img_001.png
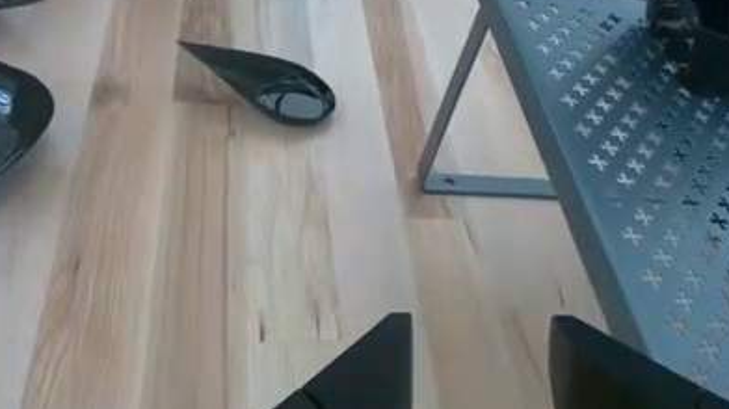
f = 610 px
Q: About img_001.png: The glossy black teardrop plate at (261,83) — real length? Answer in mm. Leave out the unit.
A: 96
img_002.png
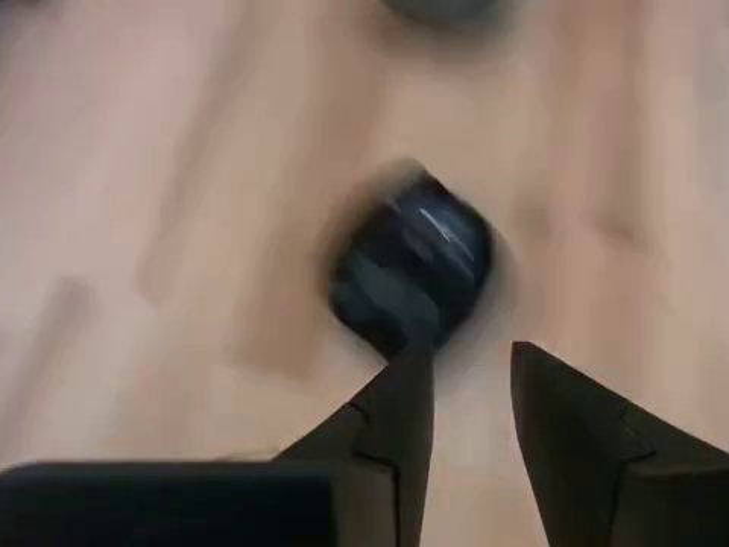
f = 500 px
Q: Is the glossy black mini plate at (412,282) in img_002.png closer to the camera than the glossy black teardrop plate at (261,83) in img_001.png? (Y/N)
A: Y
